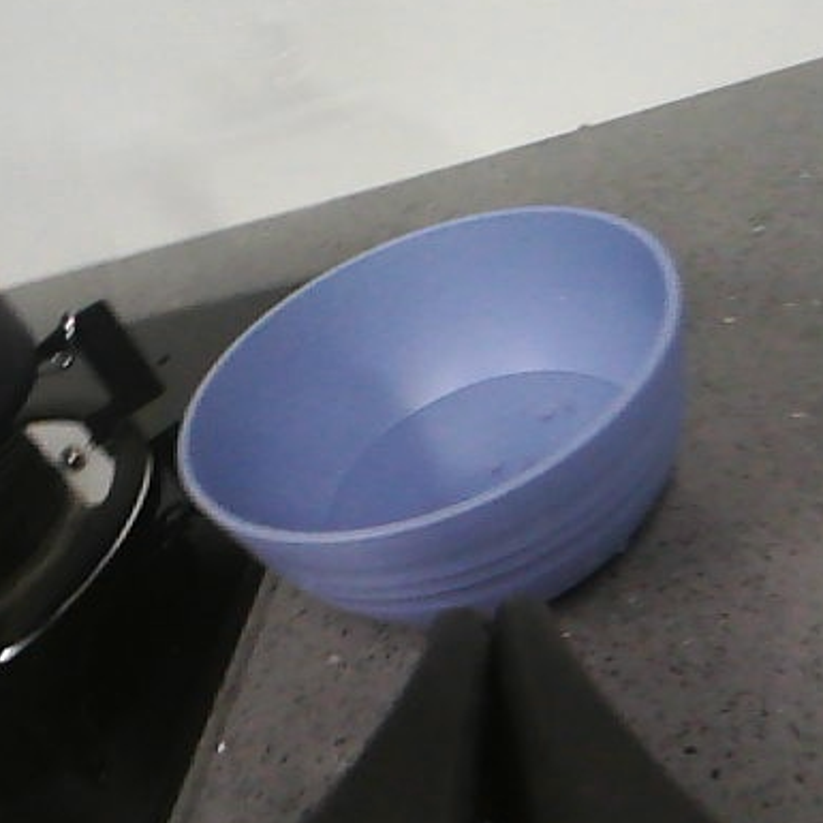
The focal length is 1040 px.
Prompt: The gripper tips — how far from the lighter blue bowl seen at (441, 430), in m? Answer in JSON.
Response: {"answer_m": 0.244}

